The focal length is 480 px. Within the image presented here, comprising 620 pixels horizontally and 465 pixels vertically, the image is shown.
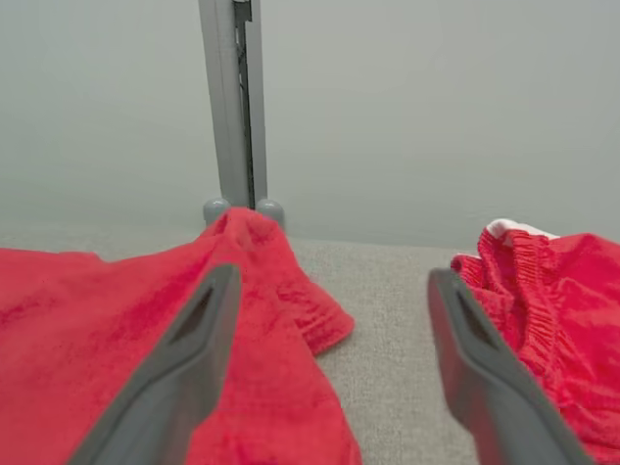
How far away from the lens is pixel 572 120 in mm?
532

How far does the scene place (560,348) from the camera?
22.2cm

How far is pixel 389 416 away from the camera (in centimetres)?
22.0

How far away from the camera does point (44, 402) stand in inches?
7.76

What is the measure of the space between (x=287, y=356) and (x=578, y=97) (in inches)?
19.29

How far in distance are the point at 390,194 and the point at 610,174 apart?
0.267 meters

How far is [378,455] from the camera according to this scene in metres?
0.202

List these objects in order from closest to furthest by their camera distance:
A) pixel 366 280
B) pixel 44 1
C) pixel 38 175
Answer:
1. pixel 366 280
2. pixel 44 1
3. pixel 38 175

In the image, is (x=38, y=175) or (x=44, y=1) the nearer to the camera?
(x=44, y=1)

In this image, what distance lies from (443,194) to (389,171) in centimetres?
7.6

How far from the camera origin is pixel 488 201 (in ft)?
1.966

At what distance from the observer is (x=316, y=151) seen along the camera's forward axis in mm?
598

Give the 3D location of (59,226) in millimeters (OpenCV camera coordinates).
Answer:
(-201, -5, 395)

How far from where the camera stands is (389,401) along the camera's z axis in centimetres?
22.7

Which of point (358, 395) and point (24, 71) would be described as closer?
point (358, 395)

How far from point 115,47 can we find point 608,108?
0.562 meters

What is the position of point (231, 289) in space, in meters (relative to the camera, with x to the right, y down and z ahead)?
(-0.016, 0.012, 0.100)

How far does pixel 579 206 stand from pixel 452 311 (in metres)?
0.586

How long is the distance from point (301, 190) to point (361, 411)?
0.435 m

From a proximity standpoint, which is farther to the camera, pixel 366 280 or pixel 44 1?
pixel 44 1

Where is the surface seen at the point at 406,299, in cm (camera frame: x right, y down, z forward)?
(6.2, 4.2, 29.9)

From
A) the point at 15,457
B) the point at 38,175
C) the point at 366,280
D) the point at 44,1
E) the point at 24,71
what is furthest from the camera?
the point at 38,175

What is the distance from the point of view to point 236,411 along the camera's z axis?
189 millimetres
